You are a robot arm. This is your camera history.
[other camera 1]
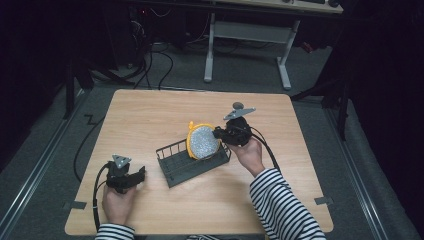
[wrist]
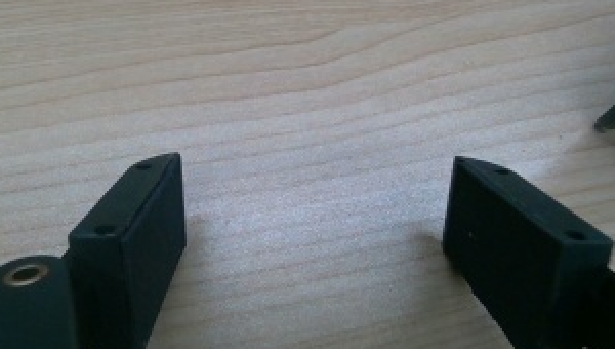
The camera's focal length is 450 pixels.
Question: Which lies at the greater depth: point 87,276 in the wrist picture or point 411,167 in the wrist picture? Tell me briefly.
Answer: Point 411,167 in the wrist picture.

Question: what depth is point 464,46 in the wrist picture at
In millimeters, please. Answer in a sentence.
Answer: It's about 143 millimeters away.

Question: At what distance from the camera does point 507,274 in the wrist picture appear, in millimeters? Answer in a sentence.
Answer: That's 75 millimeters.

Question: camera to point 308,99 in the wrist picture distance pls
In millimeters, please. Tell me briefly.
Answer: Somewhere near 129 millimeters.

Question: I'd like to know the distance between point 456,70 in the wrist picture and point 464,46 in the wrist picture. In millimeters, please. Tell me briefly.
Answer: ~11 millimeters

